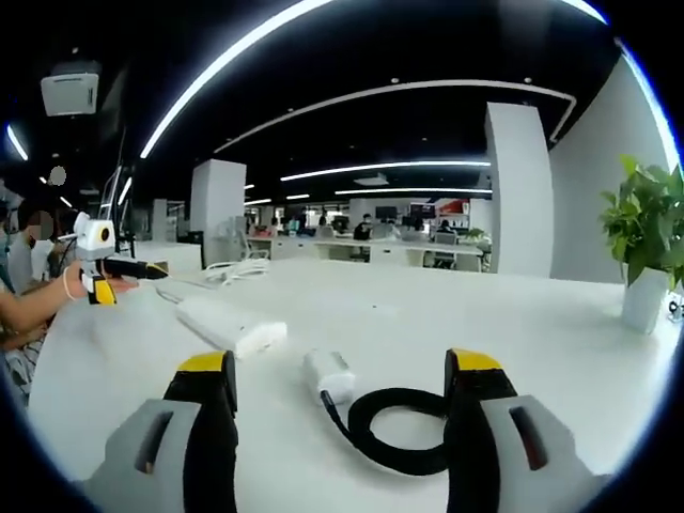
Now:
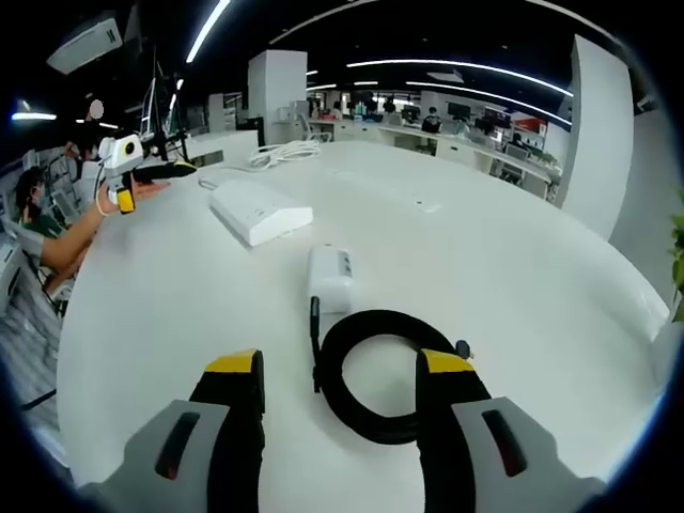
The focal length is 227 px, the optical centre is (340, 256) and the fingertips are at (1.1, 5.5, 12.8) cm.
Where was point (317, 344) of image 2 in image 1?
[343, 426]
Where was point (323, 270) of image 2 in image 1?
[324, 369]
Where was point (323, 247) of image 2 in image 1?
[313, 352]
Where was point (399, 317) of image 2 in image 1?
[404, 391]
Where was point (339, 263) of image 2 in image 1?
[336, 361]
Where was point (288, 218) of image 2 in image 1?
[267, 333]
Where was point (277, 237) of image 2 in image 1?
[260, 351]
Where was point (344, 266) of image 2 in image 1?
[341, 362]
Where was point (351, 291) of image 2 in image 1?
[353, 381]
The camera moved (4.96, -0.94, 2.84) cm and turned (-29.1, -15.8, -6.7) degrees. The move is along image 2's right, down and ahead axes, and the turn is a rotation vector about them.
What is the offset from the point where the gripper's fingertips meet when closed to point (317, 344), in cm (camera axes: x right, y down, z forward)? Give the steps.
In image 1: (343, 426)
Lens distortion: noticeable, but triangulation still works here
With the camera's turn undone = (343, 426) rotated by (29.1, 15.8, 6.7) degrees = (391, 292)
Parallax in x = 391 − 317 = 74 px
Pixels from centre = 391 − 340 = 51 px
Depth = (focal length × move right − pixels from centre × move ahead) / parallax = (227 × 4.96 − 51 × 2.84) / 74 = (1125.92 − 144.84) / 74 = 981.08 / 74 = 13.3 cm
Right of the camera ≈ -1.4 cm
Down from the camera ≈ 5.5 cm
From the fingertips = (right, down, depth) − fingertips = (-1.4, 5.5, 13.3) − (1.1, 5.5, 12.8) = (-2.5, 0.0, 0.5) cm
Between the fingers? maybe
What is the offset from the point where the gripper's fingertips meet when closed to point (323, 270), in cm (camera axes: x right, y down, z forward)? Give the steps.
In image 1: (324, 369)
Lens distortion: small
With the camera's turn undone = (324, 369) rotated by (29.1, 15.8, 6.7) degrees = (381, 247)
Parallax in x = 381 − 323 = 58 px
Pixels from centre = 381 − 340 = 41 px
Depth = (focal length × move right − pixels from centre × move ahead) / parallax = (227 × 4.96 − 41 × 2.84) / 58 = (1125.92 − 116.44) / 58 = 1009.48 / 58 = 17.4 cm
Right of the camera = (x − centre x) × depth / focal length = (323 − 340) × 17.4 / 227 = -1.3 cm
Down from the camera = (y − centre y) × depth / focal length = (270 − 256) × 17.4 / 227 = 1.1 cm
From the fingertips = (right, down, depth) − fingertips = (-1.3, 1.1, 17.4) − (1.1, 5.5, 12.8) = (-2.4, -4.4, 4.6) cm
Between the fingers? no
